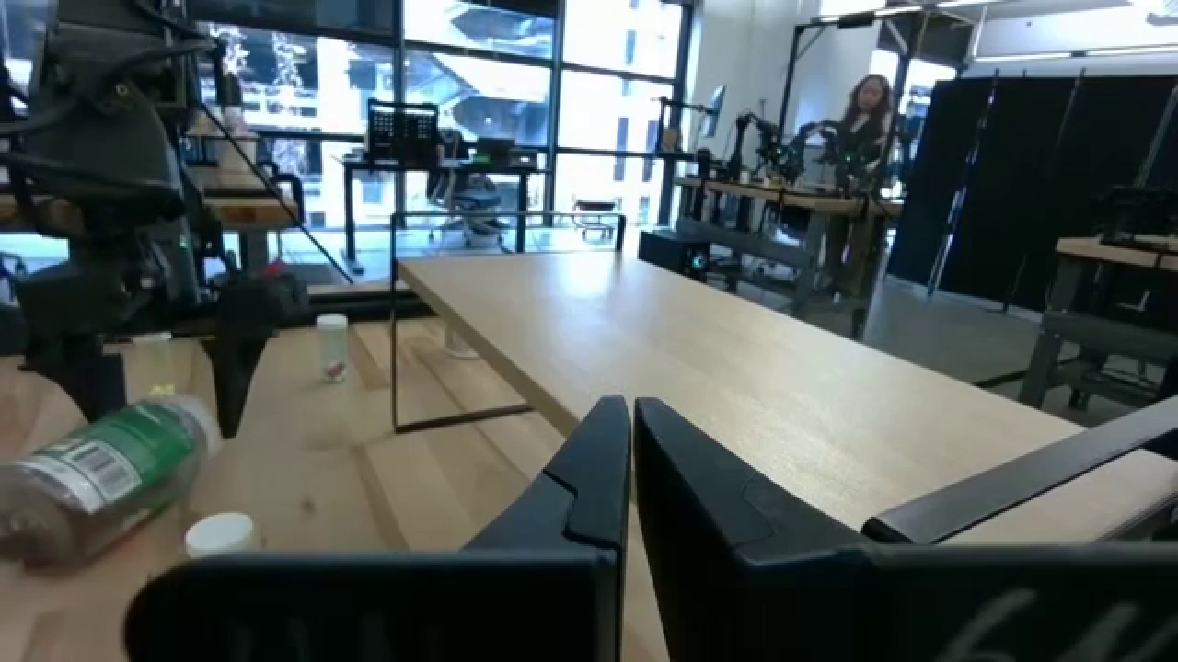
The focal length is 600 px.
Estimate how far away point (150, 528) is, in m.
0.35
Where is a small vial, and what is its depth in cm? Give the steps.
Pixel: (328, 322)
Edge pixels: (332, 315), (332, 381)
Apparent size = 381 − 315 = 66 px
Physical size ≈ 6.3 cm
Depth = focal length × physical size / apparent size = 600 × 6.3 / 66 = 57.3 cm
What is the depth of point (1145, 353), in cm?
217.8
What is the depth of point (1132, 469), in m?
0.21
